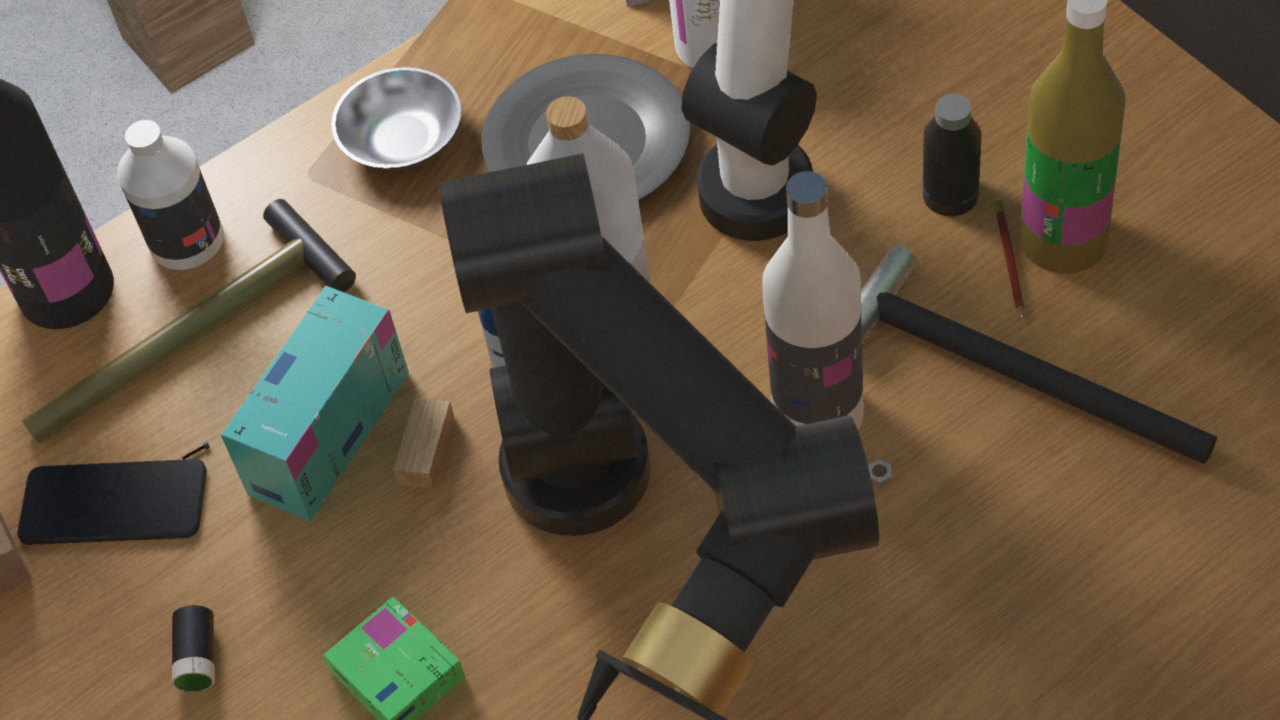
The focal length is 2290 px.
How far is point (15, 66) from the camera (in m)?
3.488
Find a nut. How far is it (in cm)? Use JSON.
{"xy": [880, 467], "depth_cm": 187.9}
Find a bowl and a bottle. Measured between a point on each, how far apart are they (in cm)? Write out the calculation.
Bowl: pixel (396, 118), depth ≈ 214.3 cm
Bottle: pixel (169, 198), depth ≈ 199.0 cm
Gap across the image ≈ 20.0 cm
Depth gap = 214.3 - 199.0 = 15.3 cm
Total distance = √(gap across the image² + depth gap²) = √(20.0² + 15.3²) = 25.2 cm
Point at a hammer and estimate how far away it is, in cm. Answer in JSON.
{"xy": [201, 317], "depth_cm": 200.8}
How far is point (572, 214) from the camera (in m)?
1.548
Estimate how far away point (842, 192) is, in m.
2.051
